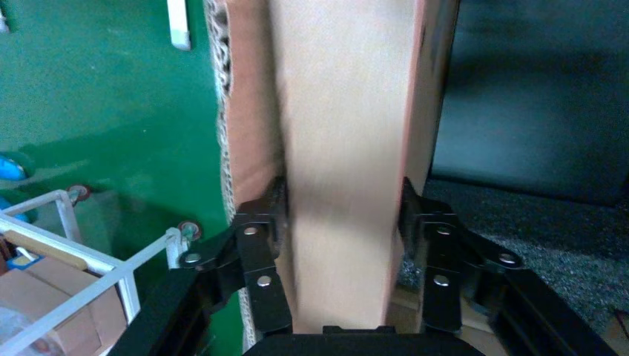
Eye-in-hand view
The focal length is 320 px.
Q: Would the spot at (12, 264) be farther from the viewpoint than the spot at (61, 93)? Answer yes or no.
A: No.
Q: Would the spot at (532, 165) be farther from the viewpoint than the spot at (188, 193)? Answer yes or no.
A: No.
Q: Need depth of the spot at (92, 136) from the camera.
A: 6.0 feet.
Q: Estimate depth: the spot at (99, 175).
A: 6.4 feet.
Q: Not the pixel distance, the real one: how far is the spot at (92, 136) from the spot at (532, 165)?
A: 7.0 feet.
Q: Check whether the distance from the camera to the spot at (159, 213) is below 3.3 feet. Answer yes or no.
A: No.
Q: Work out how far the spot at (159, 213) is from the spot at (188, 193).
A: 1.0 feet.
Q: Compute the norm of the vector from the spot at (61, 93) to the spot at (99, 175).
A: 1.6 feet.
